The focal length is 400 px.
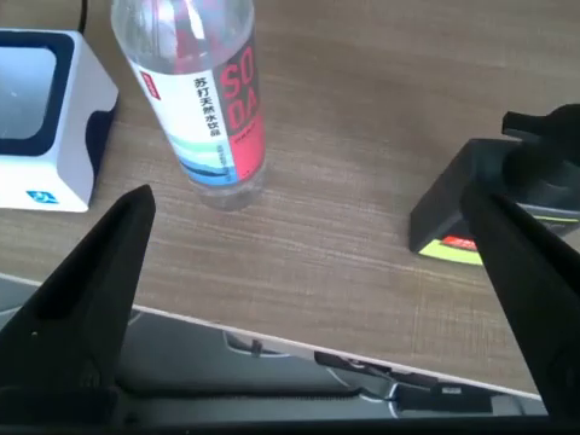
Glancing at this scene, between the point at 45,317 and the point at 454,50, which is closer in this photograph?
the point at 45,317

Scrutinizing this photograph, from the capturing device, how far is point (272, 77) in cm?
32.1

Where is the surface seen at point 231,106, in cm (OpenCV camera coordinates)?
(-2.7, -5.0, 17.9)

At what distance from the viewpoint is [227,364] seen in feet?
2.806

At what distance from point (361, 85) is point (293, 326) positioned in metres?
0.197

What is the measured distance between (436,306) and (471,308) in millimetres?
23

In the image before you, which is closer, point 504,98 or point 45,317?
point 45,317

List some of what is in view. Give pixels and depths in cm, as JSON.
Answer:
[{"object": "pump bottle", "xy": [528, 181], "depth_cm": 17.4}]

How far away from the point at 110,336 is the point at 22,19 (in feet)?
1.242

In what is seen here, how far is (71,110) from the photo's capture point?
250 mm

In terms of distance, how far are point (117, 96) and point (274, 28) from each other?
14.4 centimetres

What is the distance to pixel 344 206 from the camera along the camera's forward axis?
0.935 feet

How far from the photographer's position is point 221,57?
6.06 inches

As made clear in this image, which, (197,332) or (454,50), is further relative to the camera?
(197,332)

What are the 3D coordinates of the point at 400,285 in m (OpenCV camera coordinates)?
(0.074, 0.045, 0.267)

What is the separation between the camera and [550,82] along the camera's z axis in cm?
32.6

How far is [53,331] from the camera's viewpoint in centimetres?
7.2

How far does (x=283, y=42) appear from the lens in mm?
333
